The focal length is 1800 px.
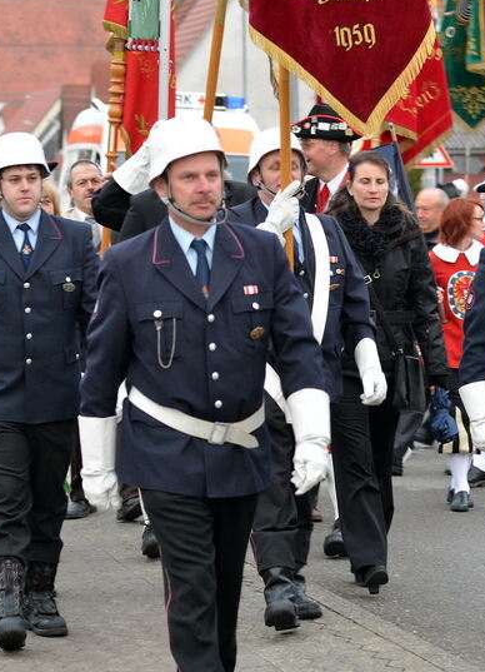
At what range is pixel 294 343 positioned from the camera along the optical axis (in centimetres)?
548

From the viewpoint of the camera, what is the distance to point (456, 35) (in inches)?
634

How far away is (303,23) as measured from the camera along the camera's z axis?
7.29 meters

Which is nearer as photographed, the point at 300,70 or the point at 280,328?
the point at 280,328

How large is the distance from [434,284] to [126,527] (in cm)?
241

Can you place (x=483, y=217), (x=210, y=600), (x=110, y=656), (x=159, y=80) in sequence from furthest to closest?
(x=483, y=217) > (x=159, y=80) > (x=110, y=656) > (x=210, y=600)

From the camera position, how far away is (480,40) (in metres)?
15.9

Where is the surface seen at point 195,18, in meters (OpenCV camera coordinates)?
(-1.31, -8.85, 49.99)

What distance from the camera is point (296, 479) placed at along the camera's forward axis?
542 cm

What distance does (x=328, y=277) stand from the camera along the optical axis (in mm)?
7383

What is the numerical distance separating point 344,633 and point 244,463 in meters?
1.98

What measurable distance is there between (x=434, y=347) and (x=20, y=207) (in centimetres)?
241

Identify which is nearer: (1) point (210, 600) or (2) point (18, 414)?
(1) point (210, 600)

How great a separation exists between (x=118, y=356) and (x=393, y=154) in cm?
478

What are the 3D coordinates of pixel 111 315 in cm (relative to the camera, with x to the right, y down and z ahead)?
(-39, -6, 539)

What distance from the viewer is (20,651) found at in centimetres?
708

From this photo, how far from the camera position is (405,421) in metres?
11.9

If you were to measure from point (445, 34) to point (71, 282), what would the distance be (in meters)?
9.33

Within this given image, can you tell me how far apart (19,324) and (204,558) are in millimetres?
2282

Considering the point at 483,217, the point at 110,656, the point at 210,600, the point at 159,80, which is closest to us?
the point at 210,600

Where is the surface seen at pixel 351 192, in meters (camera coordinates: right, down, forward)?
(0.52, -0.68, 8.47)

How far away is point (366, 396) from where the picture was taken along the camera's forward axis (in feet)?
23.5
